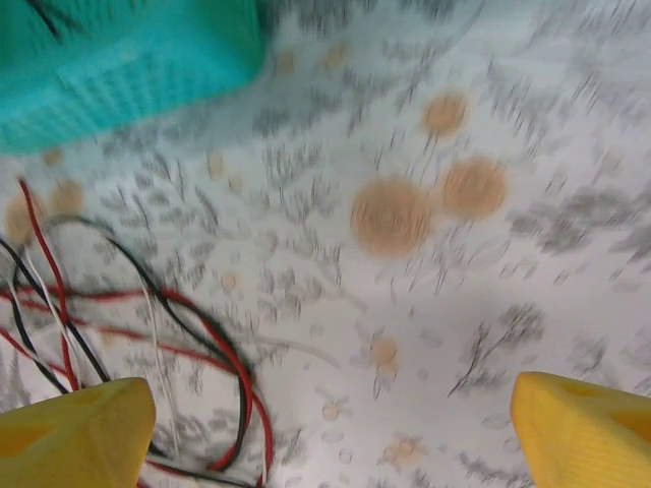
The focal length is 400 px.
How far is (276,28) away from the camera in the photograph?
0.728 feet

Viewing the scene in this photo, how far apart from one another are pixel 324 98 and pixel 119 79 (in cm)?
10.1

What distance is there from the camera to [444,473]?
0.602 ft

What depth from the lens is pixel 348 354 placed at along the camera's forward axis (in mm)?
201

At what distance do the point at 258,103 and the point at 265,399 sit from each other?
0.537 ft

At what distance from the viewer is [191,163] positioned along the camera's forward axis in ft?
0.776

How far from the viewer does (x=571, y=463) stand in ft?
0.241

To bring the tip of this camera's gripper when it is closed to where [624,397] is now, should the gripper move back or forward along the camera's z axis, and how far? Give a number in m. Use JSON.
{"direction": "back", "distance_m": 0.017}

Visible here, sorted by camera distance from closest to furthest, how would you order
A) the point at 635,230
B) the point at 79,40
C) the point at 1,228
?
1. the point at 79,40
2. the point at 635,230
3. the point at 1,228

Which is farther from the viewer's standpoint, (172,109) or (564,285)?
(172,109)

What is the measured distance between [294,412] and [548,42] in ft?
0.711

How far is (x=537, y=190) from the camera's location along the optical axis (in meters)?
0.176

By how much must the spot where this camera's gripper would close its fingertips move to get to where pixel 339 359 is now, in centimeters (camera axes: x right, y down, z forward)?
(0.4, 2.3, 10.9)

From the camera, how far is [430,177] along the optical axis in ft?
0.627

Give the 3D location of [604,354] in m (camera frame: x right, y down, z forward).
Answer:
(0.116, 0.046, 0.165)

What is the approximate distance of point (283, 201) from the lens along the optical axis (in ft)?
0.709

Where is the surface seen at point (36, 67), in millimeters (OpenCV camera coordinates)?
(-97, -58, 130)

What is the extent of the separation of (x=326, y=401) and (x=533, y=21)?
0.207 metres

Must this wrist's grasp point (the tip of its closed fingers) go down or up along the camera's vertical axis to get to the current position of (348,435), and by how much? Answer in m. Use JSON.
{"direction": "down", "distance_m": 0.061}

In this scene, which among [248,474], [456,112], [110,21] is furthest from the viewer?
[110,21]

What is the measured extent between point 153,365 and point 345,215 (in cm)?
14.9

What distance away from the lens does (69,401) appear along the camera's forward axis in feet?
0.255

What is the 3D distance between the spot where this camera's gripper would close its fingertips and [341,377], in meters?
0.113

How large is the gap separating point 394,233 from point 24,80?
157mm

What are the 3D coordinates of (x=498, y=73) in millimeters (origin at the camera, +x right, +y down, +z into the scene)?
(79, -79, 183)

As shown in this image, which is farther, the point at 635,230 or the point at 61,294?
the point at 61,294

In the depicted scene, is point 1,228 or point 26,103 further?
point 1,228
